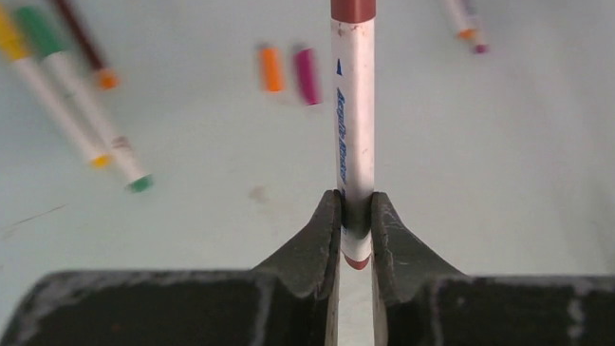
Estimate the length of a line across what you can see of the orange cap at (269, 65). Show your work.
True size ~ 3.3 cm
Endpoints: (267, 47), (274, 92)
Apparent size = sqrt((274 - 267)**2 + (92 - 47)**2) = 46 px
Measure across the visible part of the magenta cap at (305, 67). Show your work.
True size ~ 4.4 cm
Endpoints: (301, 46), (312, 104)
Apparent size = sqrt((312 - 301)**2 + (104 - 46)**2) = 59 px
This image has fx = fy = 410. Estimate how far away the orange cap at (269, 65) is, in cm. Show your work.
Distance = focal length * true size / apparent size = 410 * 3.3 / 46 = 29.4 cm
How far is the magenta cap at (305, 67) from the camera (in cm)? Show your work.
Distance = focal length * true size / apparent size = 410 * 4.4 / 59 = 30.6 cm
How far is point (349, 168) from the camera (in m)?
0.13
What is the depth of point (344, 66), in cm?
11.7
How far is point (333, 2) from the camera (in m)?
0.11
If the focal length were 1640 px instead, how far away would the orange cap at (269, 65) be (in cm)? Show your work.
Distance = focal length * true size / apparent size = 1640 * 3.3 / 46 = 117.7 cm
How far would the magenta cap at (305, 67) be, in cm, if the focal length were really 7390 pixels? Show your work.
Distance = focal length * true size / apparent size = 7390 * 4.4 / 59 = 551.1 cm
